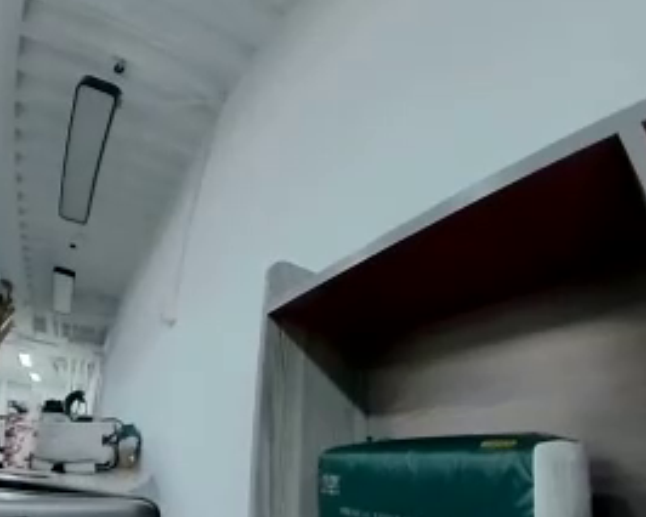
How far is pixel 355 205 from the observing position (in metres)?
0.557

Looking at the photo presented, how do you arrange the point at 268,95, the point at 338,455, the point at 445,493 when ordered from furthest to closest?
the point at 268,95
the point at 338,455
the point at 445,493

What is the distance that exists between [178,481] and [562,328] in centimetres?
95.8

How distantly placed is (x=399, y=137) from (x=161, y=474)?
110.3cm

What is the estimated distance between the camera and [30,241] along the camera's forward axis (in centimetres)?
295.8

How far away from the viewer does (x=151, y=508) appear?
129 mm

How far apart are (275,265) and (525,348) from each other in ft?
0.819

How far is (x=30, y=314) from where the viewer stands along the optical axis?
4.115 m

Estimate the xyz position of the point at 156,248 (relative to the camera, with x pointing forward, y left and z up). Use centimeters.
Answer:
(222.8, 102.7, 9.1)

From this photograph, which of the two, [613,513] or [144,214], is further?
[144,214]

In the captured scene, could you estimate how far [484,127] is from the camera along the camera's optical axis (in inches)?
15.84

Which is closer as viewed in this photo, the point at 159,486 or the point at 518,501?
the point at 518,501

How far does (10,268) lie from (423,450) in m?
4.534

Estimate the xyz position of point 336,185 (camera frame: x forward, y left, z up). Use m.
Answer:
(0.628, -0.022, 0.122)

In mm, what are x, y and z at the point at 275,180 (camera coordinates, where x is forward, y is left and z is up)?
(877, 109, 182)

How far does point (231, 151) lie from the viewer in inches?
53.54

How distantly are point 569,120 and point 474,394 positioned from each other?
27.5 cm

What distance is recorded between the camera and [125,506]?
0.120 m

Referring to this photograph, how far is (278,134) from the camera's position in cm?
99.2

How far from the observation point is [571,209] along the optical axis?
0.622 feet

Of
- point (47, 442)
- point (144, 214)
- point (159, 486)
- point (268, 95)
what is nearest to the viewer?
point (47, 442)

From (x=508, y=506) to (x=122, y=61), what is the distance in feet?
7.610

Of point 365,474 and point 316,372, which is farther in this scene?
point 316,372
